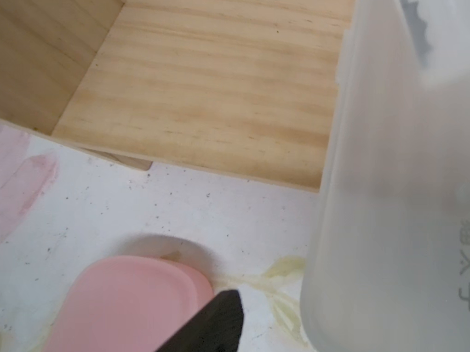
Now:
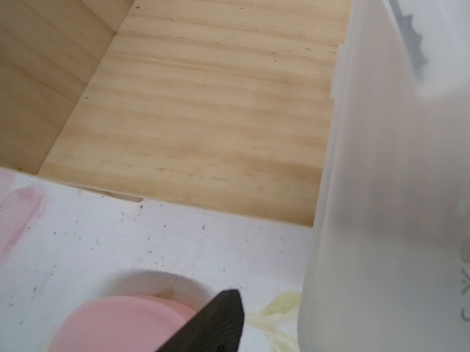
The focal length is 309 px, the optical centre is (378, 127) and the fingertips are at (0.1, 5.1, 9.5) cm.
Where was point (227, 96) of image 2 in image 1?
[230, 65]
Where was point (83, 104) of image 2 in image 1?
[94, 71]
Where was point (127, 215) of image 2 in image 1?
[135, 183]
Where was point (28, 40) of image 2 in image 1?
[42, 5]
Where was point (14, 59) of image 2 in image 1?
[29, 22]
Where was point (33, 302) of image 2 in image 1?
[48, 261]
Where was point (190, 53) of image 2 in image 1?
[195, 24]
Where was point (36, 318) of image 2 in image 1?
[51, 276]
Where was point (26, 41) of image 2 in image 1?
[40, 5]
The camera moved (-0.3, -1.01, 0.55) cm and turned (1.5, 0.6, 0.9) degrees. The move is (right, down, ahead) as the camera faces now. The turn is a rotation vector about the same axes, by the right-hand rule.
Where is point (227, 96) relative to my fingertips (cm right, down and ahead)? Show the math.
In image 1: (230, 65)
Lens distortion: small, but non-square pixels can throw off triangulation
Depth ~ 15.2 cm
Right of the camera = (x - centre x) * depth / focal length = (227 - 378) * 15.2 / 309 = -7.4 cm
Down from the camera = (y - centre y) * depth / focal length = (96 - 127) * 15.2 / 309 = -1.5 cm
From the fingertips = (right, down, depth) - fingertips = (-7.4, -1.5, 15.2) - (0.1, 5.1, 9.5) = (-7.5, -6.6, 5.7) cm
Between the fingers? no
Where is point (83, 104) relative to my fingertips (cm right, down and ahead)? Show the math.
In image 1: (94, 71)
Lens distortion: small, but non-square pixels can throw off triangulation
Depth ~ 15.3 cm
Right of the camera = (x - centre x) * depth / focal length = (83 - 378) * 15.3 / 309 = -14.6 cm
Down from the camera = (y - centre y) * depth / focal length = (104 - 127) * 15.3 / 309 = -1.1 cm
From the fingertips = (right, down, depth) - fingertips = (-14.6, -1.1, 15.3) - (0.1, 5.1, 9.5) = (-14.7, -6.2, 5.8) cm
Between the fingers? no
